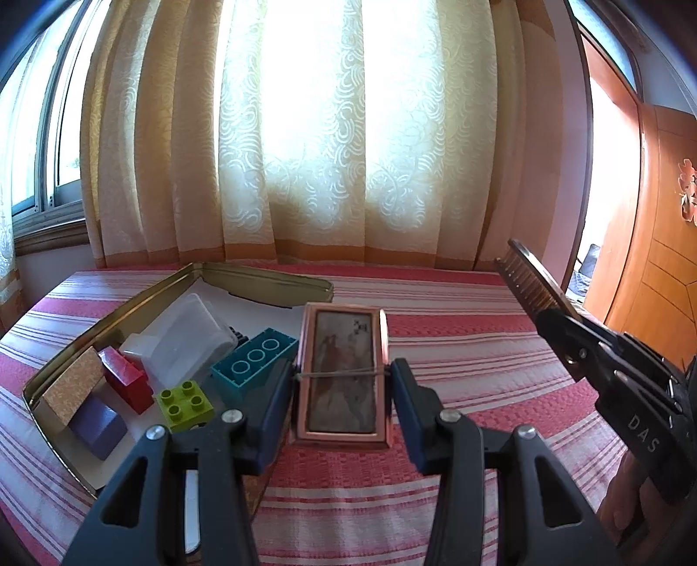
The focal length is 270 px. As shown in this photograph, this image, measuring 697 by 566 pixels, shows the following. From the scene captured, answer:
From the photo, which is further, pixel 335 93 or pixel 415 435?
pixel 335 93

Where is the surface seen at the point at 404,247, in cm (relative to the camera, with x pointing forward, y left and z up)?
(49.5, -12.2, 9.7)

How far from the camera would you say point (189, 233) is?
1.328ft

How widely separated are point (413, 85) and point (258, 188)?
319mm

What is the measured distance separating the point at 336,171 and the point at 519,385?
39.5cm

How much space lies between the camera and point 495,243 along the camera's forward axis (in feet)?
1.687

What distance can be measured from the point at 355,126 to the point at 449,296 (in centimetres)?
31.7

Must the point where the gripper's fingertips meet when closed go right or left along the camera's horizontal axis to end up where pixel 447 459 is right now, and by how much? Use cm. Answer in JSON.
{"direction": "right", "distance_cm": 3.2}

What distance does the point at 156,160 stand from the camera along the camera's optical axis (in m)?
0.324

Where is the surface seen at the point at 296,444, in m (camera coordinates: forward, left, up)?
(0.095, 0.018, -0.059)

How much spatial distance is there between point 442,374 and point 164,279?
1.068ft

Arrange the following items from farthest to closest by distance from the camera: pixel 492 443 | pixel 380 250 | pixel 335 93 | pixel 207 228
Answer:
1. pixel 380 250
2. pixel 207 228
3. pixel 335 93
4. pixel 492 443

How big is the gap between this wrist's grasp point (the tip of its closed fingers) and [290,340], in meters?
0.078

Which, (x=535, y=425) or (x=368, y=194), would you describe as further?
(x=368, y=194)

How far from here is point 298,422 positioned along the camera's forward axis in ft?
0.319

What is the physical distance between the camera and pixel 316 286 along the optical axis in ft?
0.989

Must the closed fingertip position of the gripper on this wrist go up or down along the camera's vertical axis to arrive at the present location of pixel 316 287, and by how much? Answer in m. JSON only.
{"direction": "up", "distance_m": 0.047}

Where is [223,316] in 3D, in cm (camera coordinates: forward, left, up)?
(28.7, 13.6, -2.2)

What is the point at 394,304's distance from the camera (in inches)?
14.69

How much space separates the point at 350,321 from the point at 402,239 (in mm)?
392

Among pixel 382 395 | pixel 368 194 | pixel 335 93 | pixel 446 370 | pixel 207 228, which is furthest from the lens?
pixel 368 194

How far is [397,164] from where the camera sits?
415 millimetres

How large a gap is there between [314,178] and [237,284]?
219 mm

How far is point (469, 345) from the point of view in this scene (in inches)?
11.70

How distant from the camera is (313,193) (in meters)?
0.421

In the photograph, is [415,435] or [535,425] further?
[535,425]

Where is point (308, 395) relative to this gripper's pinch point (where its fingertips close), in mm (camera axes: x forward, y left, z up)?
(-26, 13, -6)
